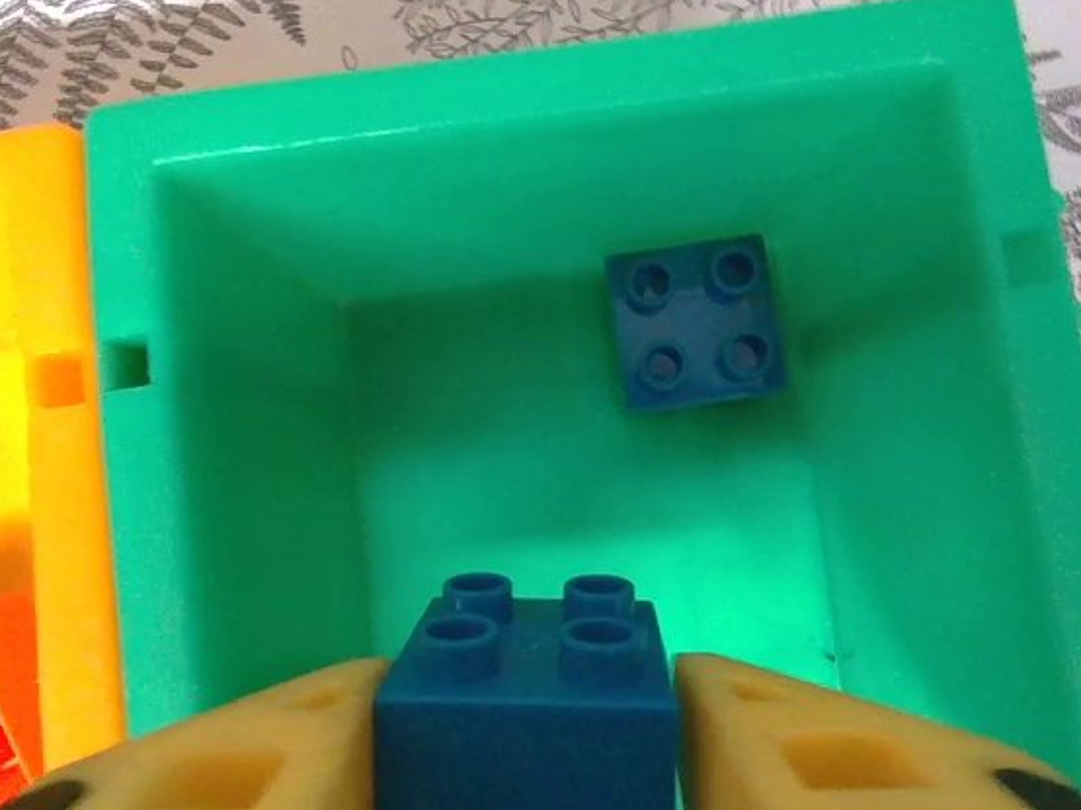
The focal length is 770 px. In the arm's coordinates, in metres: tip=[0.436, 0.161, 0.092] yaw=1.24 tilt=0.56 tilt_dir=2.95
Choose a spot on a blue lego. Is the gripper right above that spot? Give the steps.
Blue lego: pixel (529, 744)
Where the gripper would land: (534, 691)
Offset right in the picture ≈ 0.001 m
Offset up in the picture ≈ -0.001 m
Picture right, in the arm's axes = (cos(yaw), sin(yaw)) = (cos(1.24), sin(1.24)) = (0.325, 0.946)
Picture up, in the arm's axes = (-sin(yaw), cos(yaw)) = (-0.946, 0.325)
Move = offset right × picture right + offset up × picture up = 0.001 × (0.325, 0.946) + (-0.001) × (-0.946, 0.325) = (0.001, 0.001) m
Target = tip + move = (0.436, 0.161) + (0.001, 0.001) = (0.437, 0.162) m
Length of the move = √(0.001² + 0.001²) = 0.001 m
Lined up (within 0.02 m)? 0.001 < 0.02, so yes
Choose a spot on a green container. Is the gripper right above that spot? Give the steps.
Green container: pixel (207, 326)
Where the gripper would land: (534, 691)
Offset right in the picture ≈ -0.045 m
Offset up in the picture ≈ 0.048 m
Picture right, in the arm's axes = (cos(yaw), sin(yaw)) = (cos(1.24), sin(1.24)) = (0.325, 0.946)
Picture up, in the arm's axes = (-sin(yaw), cos(yaw)) = (-0.946, 0.325)
Move = offset right × picture right + offset up × picture up = -0.045 × (0.325, 0.946) + 0.048 × (-0.946, 0.325) = (-0.060, -0.027) m
Target = tip + move = (0.436, 0.161) + (-0.060, -0.027) = (0.376, 0.134) m
Length of the move = √((-0.060)² + (-0.027)²) = 0.066 m
Lined up (within 0.02 m)? 0.066 ≥ 0.02, so no
